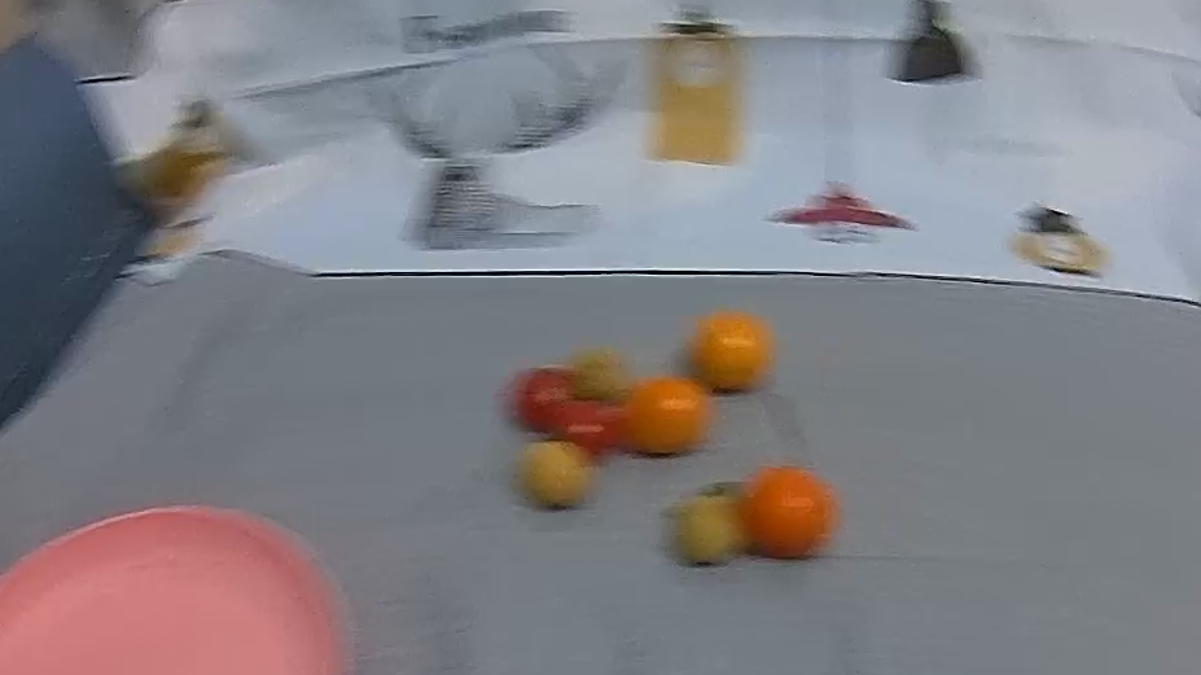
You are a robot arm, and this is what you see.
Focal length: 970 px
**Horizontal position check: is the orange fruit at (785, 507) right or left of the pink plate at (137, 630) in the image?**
Right.

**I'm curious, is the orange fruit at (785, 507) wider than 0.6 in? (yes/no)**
Yes.

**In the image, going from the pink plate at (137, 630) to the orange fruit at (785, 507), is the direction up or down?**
Up.

